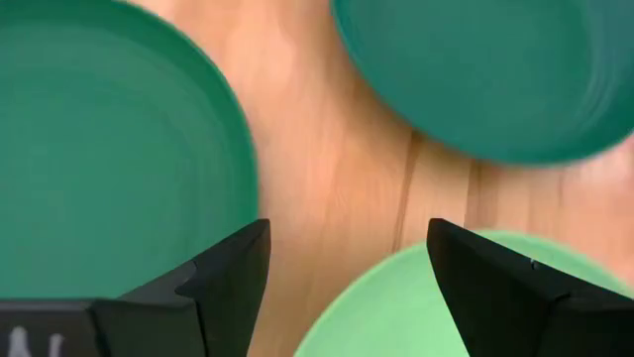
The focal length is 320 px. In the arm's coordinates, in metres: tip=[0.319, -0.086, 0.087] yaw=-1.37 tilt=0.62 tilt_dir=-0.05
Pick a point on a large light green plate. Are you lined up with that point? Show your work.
Large light green plate: at (386, 318)
Going straight down, the gripper lands at: (310, 249)
Gap right in the picture: about 0.047 m
Gap up in the picture: about -0.043 m
Picture right, in the arm's axes = (cos(yaw), sin(yaw)) = (cos(-1.37), sin(-1.37)) = (0.199, -0.980)
Picture up, in the arm's axes = (-sin(yaw), cos(yaw)) = (0.980, 0.199)
Move = gap right * picture right + gap up * picture up = 0.047 * (0.199, -0.980) + (-0.043) * (0.980, 0.199) = (-0.033, -0.055) m
New position = tip + move = (0.319, -0.086) + (-0.033, -0.055) = (0.286, -0.141) m
Length of the move = sqrt((-0.033)^2 + (-0.055)^2) = 0.064 m
Lined up (within 0.02 m)? 0.064 >= 0.02, so no
